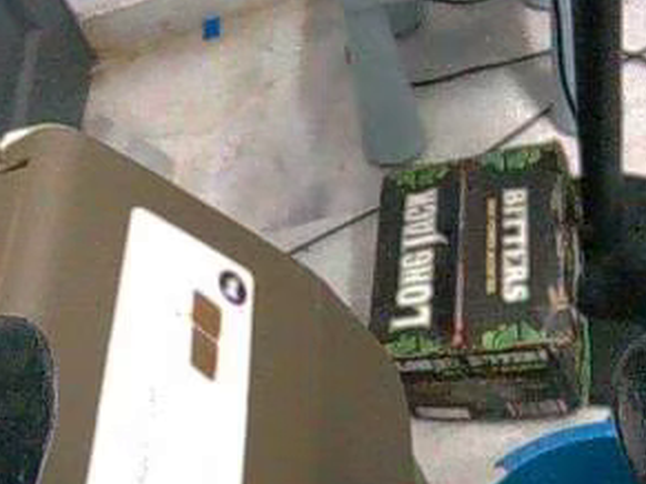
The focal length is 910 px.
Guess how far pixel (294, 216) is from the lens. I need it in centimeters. 111.6 centimeters
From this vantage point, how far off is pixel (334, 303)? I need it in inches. 13.8 inches
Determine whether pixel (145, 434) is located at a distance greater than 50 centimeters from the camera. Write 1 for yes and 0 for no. 0
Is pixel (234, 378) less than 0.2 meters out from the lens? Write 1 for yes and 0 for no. 0
